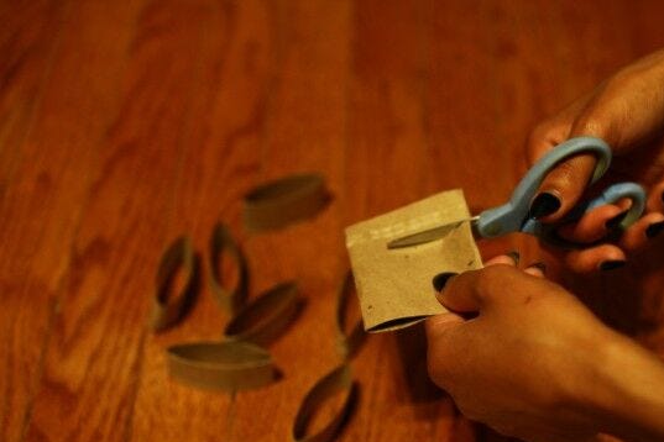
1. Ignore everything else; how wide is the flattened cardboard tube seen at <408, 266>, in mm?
Around 65 millimeters, I'd say.
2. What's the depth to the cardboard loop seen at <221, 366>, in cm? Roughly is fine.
About 63 centimeters from the camera.
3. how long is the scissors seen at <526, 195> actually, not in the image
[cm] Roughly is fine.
I'd put the scissors seen at <526, 195> at 14 centimeters.
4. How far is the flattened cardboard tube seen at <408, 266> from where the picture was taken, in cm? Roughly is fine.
58 centimeters, roughly.
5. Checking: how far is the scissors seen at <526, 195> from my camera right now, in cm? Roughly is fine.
I'd estimate 56 centimeters.
